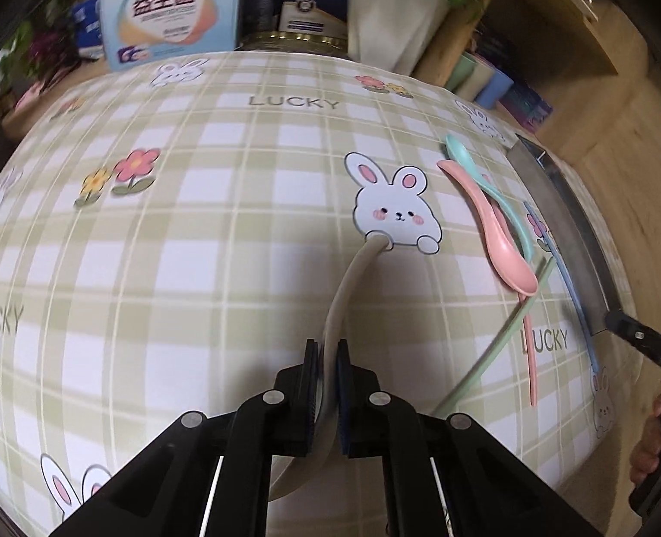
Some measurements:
- More than 270 mm between the camera and the beige spoon @ <343, 294>?
- No
